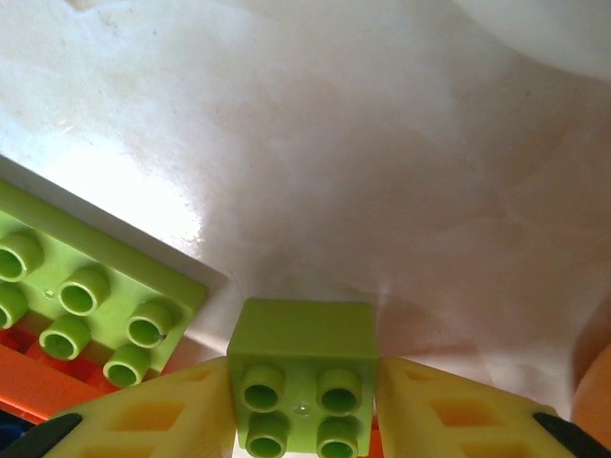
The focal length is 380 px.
What's the camera's distance to the green two-by-two lego seen at (301, 334)?
[A] 3.3 in [B] 1.6 in
[A]
What's the camera's distance to the flat green lego seen at (87, 287)?
[A] 3.2 in [B] 5.9 in
[A]
What's the camera's distance to the spot at (363, 107)?
[A] 9.8 in [B] 2.9 in [C] 5.3 in [D] 1.6 in
[B]
What's the camera's distance to the spot at (57, 248)?
[A] 15.3 in [B] 9.1 in [C] 5.4 in [D] 3.2 in
[D]
